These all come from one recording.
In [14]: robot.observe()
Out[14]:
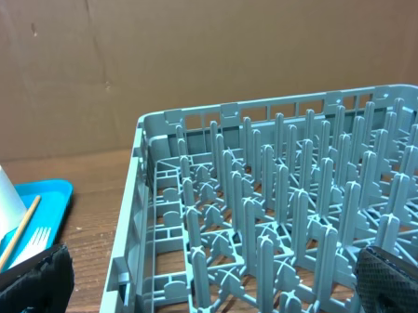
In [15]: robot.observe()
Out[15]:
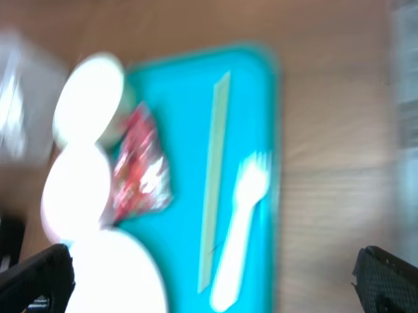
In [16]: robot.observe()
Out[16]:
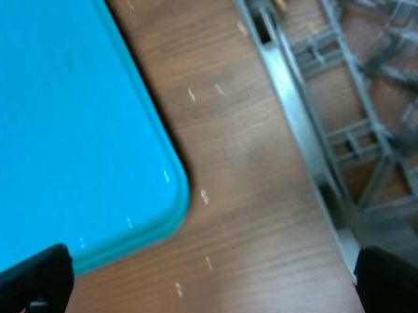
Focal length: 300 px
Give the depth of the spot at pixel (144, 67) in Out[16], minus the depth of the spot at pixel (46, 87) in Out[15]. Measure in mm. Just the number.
-207
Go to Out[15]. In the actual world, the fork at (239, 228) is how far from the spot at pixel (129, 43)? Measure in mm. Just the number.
325
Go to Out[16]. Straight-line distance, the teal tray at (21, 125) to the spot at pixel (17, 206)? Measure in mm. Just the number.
90
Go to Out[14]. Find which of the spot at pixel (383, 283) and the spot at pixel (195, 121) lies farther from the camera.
spot at pixel (195, 121)
